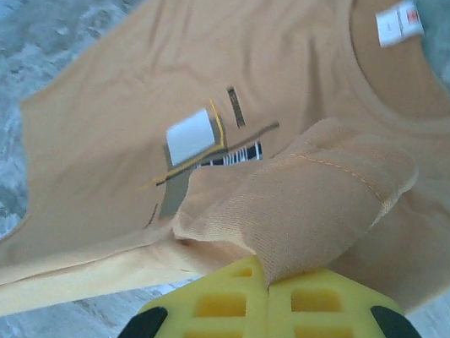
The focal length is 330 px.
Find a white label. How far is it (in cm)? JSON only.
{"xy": [399, 23], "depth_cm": 26.4}
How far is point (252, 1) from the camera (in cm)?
34.0
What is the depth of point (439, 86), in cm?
24.6
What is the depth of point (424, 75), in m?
0.25
